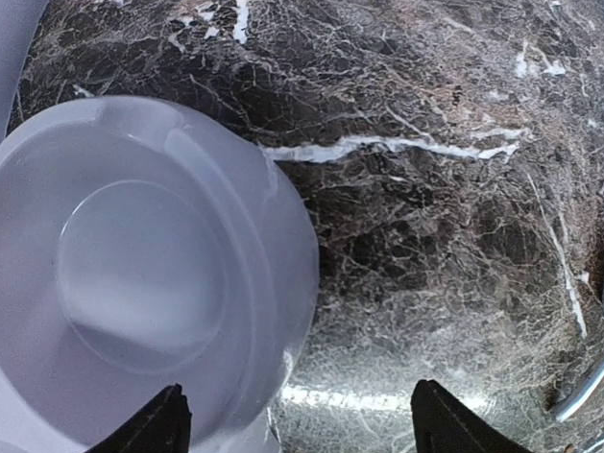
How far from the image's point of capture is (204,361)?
0.135m

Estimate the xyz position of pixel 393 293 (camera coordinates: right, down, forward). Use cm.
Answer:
(4.1, 3.0, 14.1)

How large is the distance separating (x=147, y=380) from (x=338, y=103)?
0.157 m

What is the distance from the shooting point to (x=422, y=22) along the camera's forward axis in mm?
135

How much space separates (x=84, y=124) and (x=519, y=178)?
0.614 ft

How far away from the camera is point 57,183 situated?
10.8 cm

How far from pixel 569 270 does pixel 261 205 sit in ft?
0.572

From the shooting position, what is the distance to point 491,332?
0.145m

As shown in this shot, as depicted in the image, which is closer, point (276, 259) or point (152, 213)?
point (276, 259)

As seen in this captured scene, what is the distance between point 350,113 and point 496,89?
8.1cm

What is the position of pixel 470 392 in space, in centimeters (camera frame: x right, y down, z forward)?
(9.1, 8.9, 14.6)

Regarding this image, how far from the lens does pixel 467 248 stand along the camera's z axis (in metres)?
0.141

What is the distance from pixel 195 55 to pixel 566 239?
0.214m

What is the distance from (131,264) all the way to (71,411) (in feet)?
0.242

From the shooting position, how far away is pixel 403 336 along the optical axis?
0.469ft

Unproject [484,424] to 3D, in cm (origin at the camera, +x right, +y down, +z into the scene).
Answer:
(4.5, 4.8, 6.2)

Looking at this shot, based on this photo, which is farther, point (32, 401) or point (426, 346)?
point (426, 346)

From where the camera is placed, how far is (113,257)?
13.6cm

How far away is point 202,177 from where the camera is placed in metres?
0.085

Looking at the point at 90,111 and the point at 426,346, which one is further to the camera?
the point at 426,346

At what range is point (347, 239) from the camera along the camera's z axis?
0.140m
